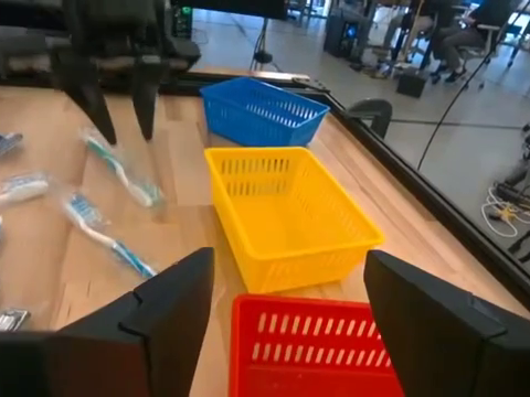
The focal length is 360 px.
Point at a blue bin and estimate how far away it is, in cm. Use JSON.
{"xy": [274, 122], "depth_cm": 44.1}
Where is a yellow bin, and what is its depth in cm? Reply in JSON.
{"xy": [301, 232], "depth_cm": 35.8}
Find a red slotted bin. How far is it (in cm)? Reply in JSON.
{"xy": [308, 351], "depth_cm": 22.8}
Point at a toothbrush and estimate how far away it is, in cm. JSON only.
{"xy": [81, 210], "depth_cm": 31.7}
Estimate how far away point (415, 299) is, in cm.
7.7
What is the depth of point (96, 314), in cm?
6.5
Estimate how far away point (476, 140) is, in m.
3.04
